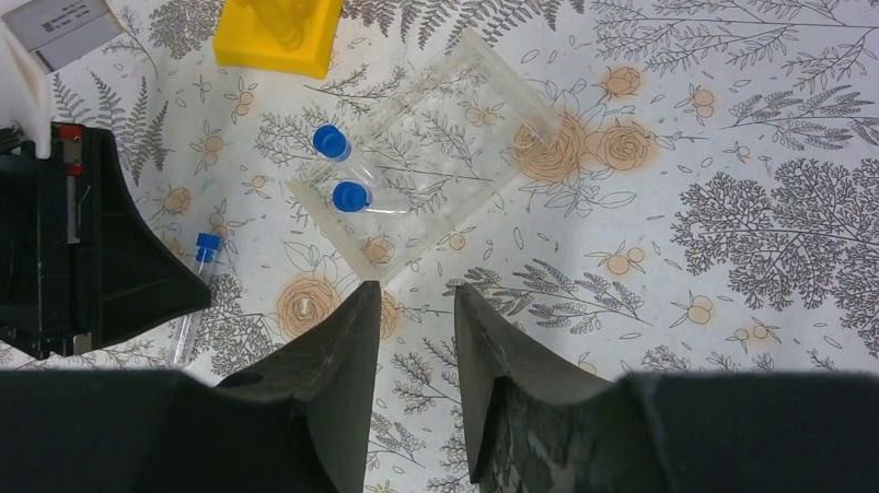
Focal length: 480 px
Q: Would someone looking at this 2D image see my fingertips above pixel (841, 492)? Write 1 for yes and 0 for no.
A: 1
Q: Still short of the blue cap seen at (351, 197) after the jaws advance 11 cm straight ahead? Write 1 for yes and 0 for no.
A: 0
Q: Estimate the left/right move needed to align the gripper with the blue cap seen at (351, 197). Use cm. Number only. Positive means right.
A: -2.8
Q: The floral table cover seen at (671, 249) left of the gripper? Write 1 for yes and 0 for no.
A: 0
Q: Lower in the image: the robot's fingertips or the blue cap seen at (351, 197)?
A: the robot's fingertips
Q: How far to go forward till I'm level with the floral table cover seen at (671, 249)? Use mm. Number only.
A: 77
